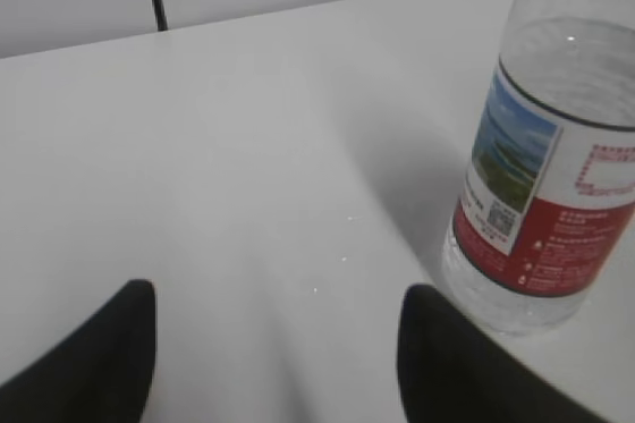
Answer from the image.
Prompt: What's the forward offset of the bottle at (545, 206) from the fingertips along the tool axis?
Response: About 73 millimetres.

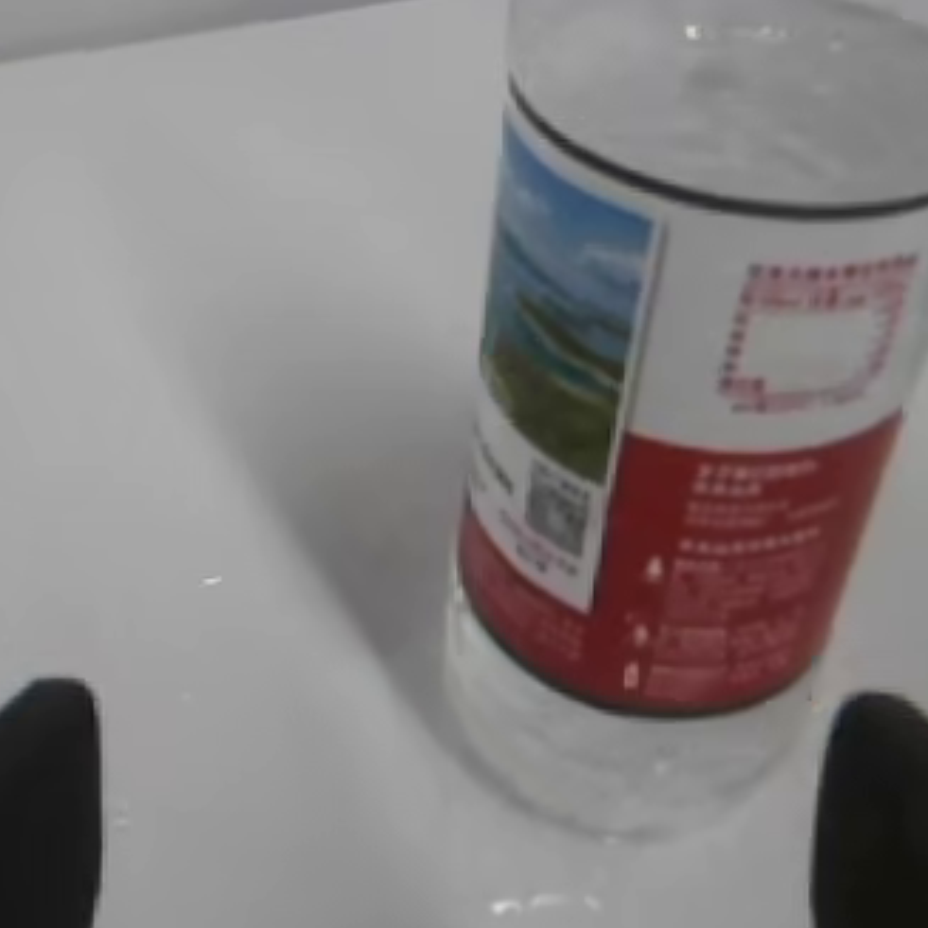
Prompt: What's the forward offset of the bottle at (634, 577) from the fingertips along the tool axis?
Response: About 63 millimetres.

